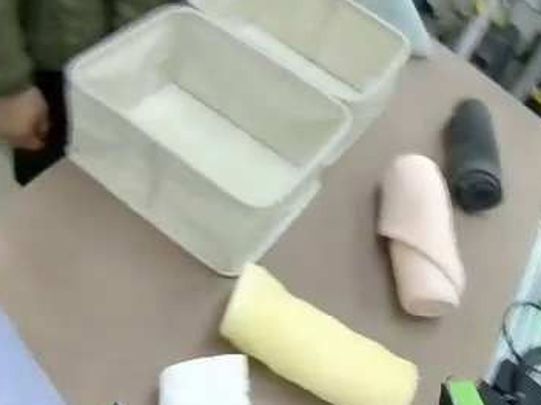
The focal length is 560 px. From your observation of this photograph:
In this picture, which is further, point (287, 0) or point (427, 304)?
point (287, 0)

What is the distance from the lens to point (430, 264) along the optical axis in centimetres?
65.5

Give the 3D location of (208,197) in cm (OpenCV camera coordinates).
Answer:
(-6.2, -0.5, 56.3)

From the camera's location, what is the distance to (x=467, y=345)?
694mm

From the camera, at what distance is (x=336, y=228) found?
74.1 centimetres

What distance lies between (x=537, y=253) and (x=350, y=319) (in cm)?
59.1

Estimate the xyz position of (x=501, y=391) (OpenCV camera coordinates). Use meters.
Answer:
(0.383, 0.301, 0.824)

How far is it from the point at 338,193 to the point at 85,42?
417 millimetres

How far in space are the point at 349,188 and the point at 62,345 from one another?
44.4cm

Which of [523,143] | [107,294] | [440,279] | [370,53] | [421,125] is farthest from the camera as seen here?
[523,143]

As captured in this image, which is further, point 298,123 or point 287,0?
point 287,0

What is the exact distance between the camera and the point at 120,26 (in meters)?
0.776

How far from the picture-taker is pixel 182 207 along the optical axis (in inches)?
23.62

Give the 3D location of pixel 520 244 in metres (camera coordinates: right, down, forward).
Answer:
(0.401, 0.060, 0.835)

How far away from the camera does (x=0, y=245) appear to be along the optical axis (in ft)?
1.928

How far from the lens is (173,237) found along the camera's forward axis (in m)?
0.646

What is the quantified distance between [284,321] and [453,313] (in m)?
0.286

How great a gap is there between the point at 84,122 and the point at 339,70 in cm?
45.7

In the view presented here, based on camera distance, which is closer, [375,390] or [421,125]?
[375,390]

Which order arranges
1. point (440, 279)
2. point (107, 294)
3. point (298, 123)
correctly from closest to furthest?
point (107, 294) < point (440, 279) < point (298, 123)

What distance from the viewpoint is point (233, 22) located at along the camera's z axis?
35.51 inches

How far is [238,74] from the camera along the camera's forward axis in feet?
2.407

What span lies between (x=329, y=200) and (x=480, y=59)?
211.5cm
